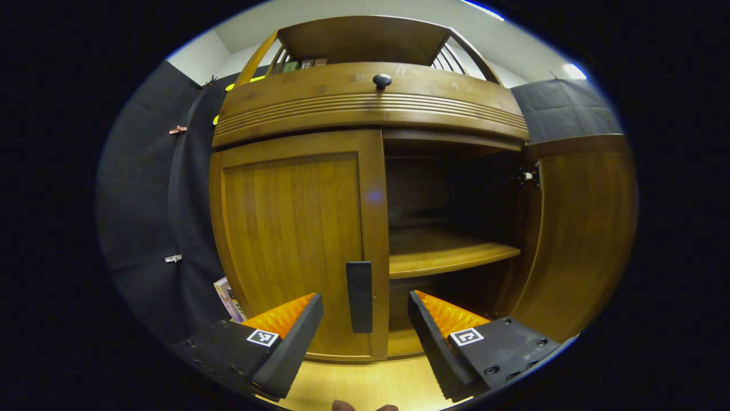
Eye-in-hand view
Measured from the camera, the farther of the surface at 516,240 and the shoe cabinet located at 370,109 is the surface at 516,240.
The camera sees the surface at 313,247 at a depth of 24 cm.
Seen from the camera, the surface at 317,224 lies at a depth of 24 cm.
Looking through the camera, the surface at 371,245 is about 24 cm away.
Along the camera's viewing axis, the surface at 475,94 is 21 cm out.
